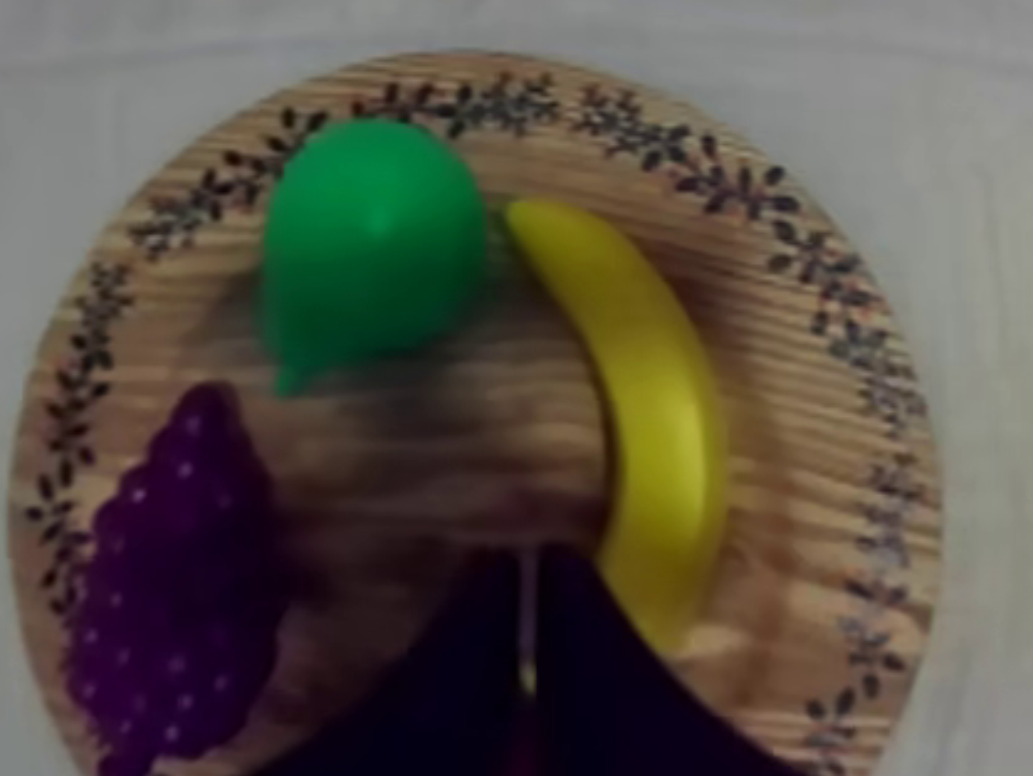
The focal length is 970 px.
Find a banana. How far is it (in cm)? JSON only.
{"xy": [658, 433], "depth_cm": 26.0}
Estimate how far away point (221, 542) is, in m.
0.258
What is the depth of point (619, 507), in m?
0.266
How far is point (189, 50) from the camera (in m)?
0.303
